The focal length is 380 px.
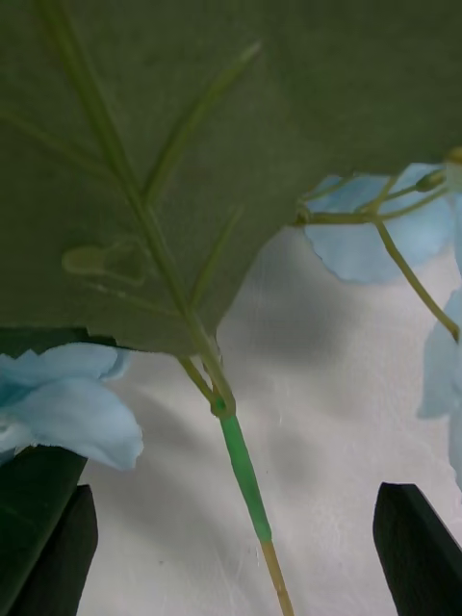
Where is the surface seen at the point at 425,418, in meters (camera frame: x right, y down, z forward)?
(0.064, 0.035, 0.120)

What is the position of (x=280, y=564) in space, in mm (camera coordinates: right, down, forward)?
(20, 94, 139)

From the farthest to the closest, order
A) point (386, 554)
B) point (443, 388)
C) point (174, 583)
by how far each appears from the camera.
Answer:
point (174, 583)
point (443, 388)
point (386, 554)

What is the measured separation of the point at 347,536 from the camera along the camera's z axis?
13.2 cm

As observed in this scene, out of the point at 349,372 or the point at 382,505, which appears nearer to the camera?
the point at 382,505

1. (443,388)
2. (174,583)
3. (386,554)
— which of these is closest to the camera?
(386,554)

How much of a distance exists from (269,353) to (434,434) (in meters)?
0.059

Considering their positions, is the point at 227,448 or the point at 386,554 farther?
the point at 227,448

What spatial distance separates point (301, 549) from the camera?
0.446 feet

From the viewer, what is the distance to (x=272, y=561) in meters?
0.139

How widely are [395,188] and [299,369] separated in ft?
0.200

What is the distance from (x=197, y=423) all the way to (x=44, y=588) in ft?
0.207

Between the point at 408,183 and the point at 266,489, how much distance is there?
110mm

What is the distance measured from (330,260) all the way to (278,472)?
0.244 ft

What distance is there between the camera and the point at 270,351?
0.401 ft

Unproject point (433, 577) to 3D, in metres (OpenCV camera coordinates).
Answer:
(0.042, 0.054, 0.076)

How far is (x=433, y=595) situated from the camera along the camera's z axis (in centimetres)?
7.5

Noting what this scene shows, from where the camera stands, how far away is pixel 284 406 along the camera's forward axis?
0.125 metres

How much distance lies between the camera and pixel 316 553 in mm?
136

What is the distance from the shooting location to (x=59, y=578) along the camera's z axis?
3.24 inches

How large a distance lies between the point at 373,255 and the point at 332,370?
0.124ft

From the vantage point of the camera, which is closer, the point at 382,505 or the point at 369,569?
the point at 382,505

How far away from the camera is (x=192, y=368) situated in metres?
0.127
